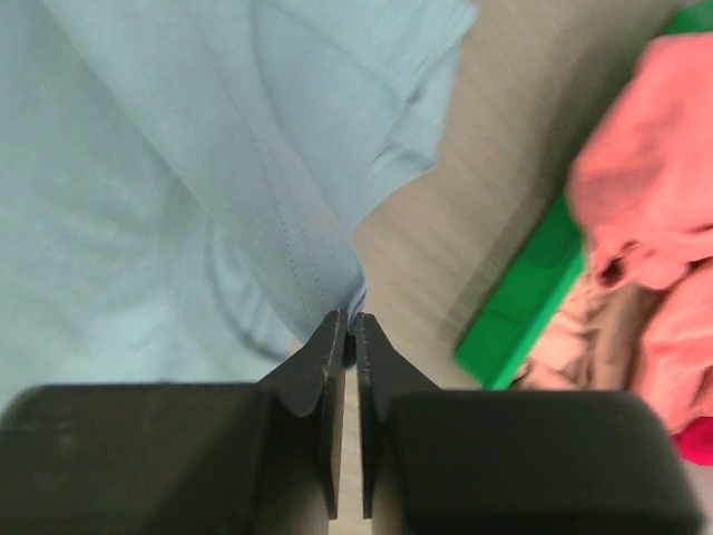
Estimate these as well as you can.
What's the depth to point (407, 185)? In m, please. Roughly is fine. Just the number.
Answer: 0.29
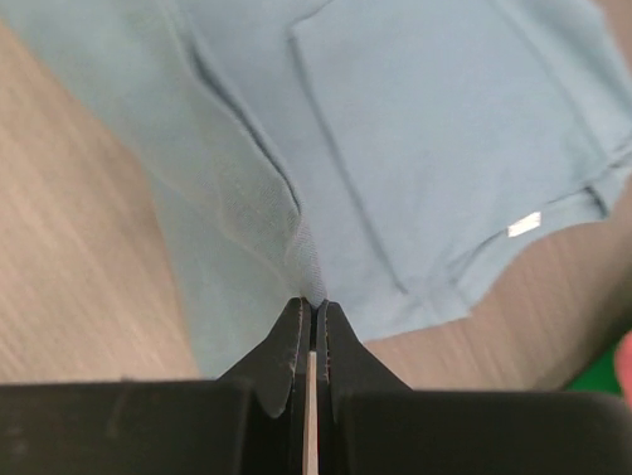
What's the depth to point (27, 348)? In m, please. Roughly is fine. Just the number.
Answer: 0.27
